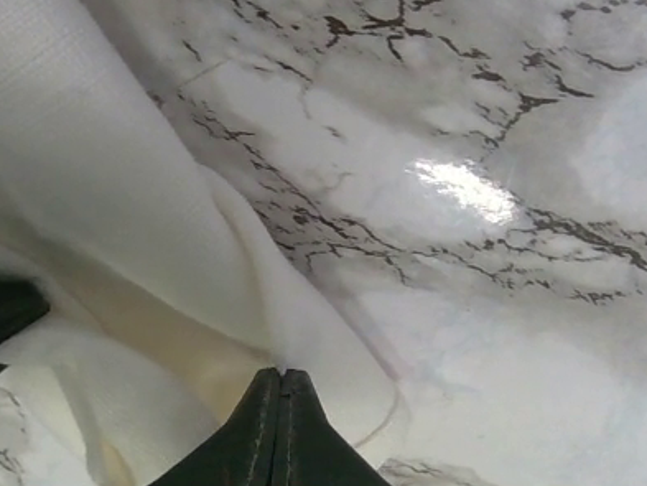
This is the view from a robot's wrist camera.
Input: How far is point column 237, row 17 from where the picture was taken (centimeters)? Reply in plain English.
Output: Point column 237, row 17 appears at a camera distance of 12.9 cm.
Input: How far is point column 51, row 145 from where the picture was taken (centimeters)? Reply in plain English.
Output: Point column 51, row 145 appears at a camera distance of 13.5 cm.
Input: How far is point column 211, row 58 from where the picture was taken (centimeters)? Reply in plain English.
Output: Point column 211, row 58 appears at a camera distance of 13.4 cm.
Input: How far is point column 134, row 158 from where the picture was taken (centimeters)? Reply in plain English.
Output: Point column 134, row 158 appears at a camera distance of 13.7 cm.
